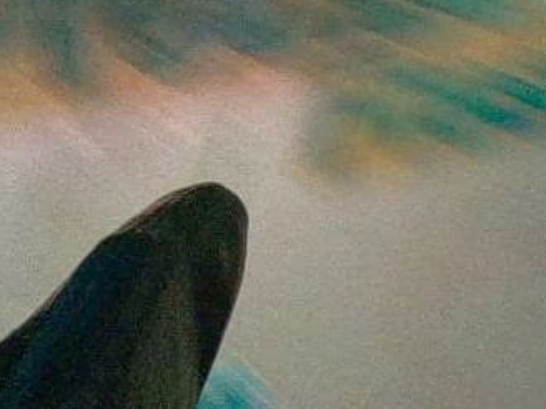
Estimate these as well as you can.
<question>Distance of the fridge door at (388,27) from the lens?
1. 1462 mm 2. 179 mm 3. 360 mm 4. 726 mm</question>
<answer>2.</answer>
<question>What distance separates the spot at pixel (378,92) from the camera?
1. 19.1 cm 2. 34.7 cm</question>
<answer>1.</answer>
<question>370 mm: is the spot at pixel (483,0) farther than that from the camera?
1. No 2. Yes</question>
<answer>1.</answer>
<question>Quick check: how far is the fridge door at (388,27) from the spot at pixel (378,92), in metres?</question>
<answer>0.020 m</answer>
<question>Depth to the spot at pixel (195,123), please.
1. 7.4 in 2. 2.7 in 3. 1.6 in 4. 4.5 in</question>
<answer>1.</answer>
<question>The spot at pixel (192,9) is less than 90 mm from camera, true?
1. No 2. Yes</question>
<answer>1.</answer>
